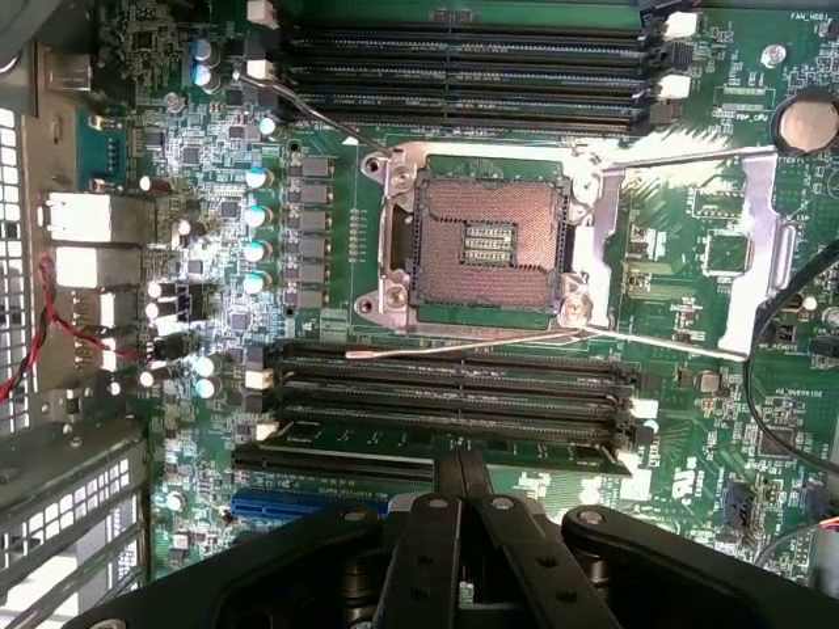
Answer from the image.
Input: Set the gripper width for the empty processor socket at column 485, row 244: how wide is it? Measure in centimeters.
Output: about 5.9cm
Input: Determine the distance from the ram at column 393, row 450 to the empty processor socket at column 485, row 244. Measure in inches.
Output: about 3.4in
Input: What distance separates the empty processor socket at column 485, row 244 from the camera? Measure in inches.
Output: about 8.0in
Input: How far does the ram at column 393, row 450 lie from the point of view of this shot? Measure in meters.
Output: about 0.191m
